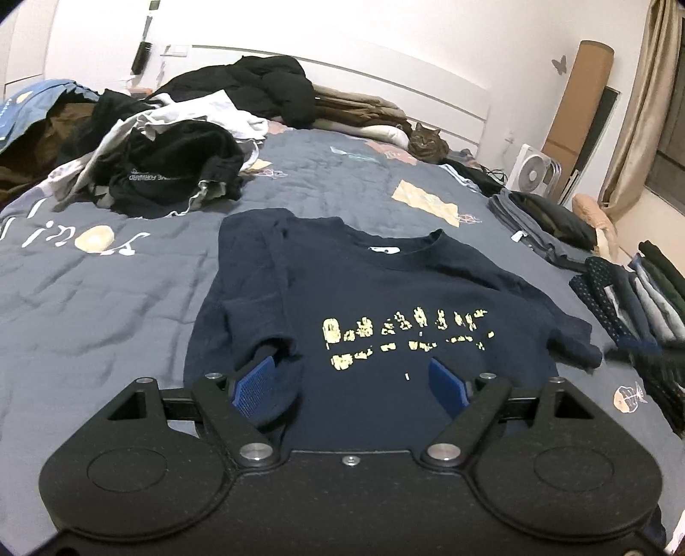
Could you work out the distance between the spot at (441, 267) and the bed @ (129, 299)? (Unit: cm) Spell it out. forty-one centimetres
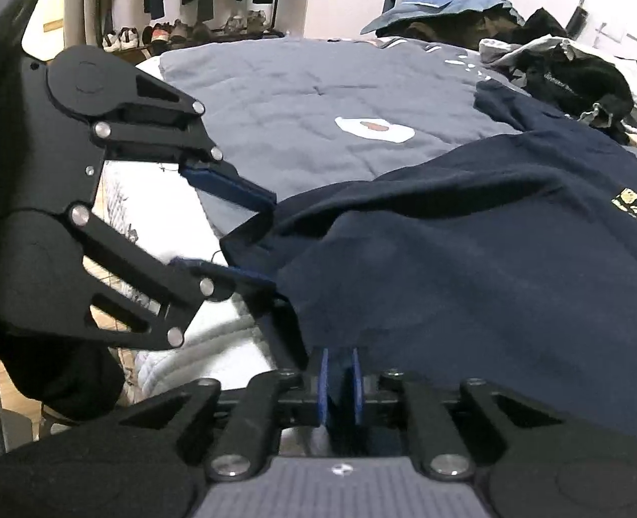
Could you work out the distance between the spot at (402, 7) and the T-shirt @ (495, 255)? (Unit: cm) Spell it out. one hundred fifteen centimetres
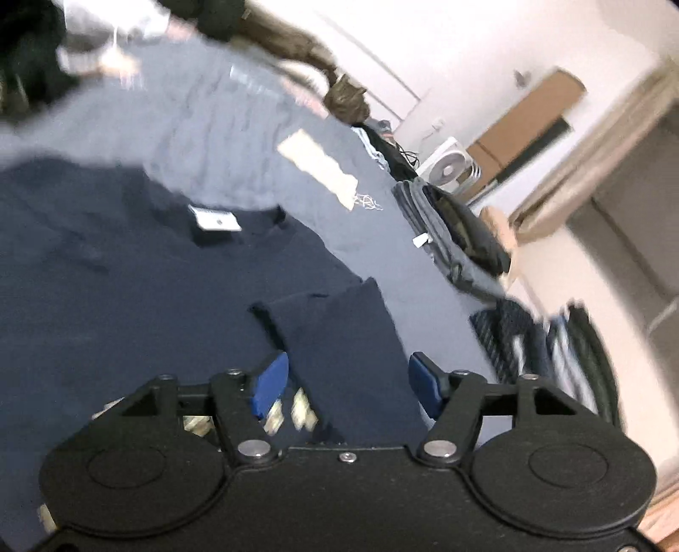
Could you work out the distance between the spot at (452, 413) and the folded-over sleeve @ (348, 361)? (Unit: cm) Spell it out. twenty centimetres
